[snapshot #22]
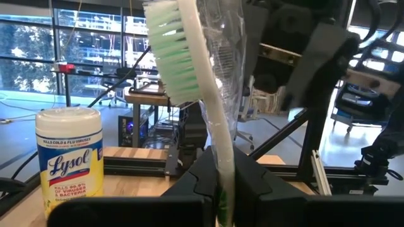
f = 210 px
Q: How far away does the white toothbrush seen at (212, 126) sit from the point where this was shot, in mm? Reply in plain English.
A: I'd say 75 mm.
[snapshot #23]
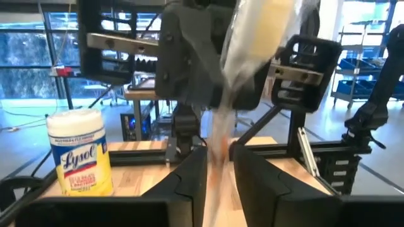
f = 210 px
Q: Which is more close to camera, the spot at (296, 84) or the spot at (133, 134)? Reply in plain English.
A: The spot at (296, 84), it seems.
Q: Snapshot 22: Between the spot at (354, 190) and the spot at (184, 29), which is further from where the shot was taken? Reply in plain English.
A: I think the spot at (354, 190).
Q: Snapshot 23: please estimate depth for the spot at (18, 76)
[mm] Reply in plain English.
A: The camera is 4070 mm from the spot at (18, 76).
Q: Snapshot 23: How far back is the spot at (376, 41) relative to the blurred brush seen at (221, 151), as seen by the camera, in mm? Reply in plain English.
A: Just about 3905 mm.
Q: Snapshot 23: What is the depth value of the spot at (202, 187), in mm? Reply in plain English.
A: Close to 75 mm.
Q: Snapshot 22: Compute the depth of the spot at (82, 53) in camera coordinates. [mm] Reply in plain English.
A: 4097 mm or so.
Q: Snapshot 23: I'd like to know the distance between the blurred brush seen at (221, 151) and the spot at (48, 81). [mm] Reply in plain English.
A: Around 5124 mm.
